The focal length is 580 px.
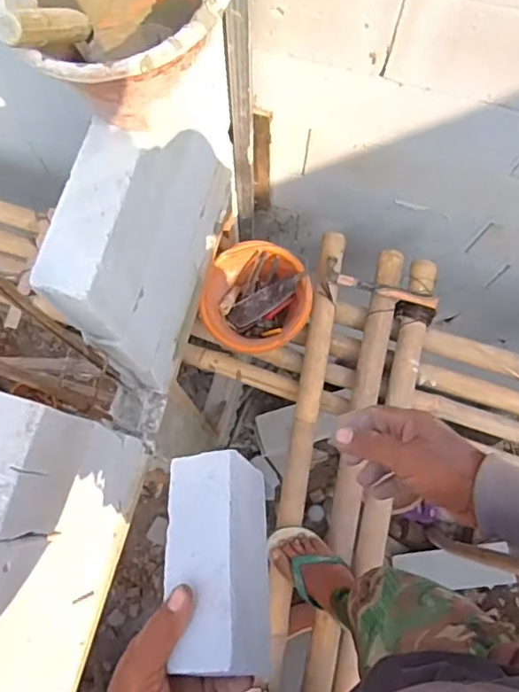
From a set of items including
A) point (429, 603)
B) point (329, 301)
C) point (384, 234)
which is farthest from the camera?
point (384, 234)

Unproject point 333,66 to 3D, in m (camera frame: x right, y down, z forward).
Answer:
(0.139, -0.523, 1.074)

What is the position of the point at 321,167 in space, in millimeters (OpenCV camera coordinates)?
(152, -435, 1399)

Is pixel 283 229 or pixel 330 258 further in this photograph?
pixel 283 229

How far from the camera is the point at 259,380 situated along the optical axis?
1498 millimetres

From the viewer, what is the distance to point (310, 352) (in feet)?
4.785

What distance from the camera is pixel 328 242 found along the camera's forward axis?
1493 mm

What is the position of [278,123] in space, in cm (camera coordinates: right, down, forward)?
(4.3, -50.1, 129.4)

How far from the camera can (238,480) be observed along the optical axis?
51.4 centimetres

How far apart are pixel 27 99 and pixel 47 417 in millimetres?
1385

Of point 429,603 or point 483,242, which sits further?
point 483,242

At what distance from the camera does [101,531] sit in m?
1.130

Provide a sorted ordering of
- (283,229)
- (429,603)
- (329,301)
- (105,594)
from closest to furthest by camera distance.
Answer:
(429,603)
(105,594)
(329,301)
(283,229)

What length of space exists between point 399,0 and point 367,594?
2.910ft

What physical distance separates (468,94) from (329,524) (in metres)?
0.959

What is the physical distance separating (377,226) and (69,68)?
1.183m

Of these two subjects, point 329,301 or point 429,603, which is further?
point 329,301

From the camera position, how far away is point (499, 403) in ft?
4.847

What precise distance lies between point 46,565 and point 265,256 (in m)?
0.790

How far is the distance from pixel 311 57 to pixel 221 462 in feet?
2.794

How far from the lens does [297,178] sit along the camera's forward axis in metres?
1.483

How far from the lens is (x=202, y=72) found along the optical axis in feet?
3.247

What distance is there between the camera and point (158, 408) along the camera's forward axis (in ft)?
4.016
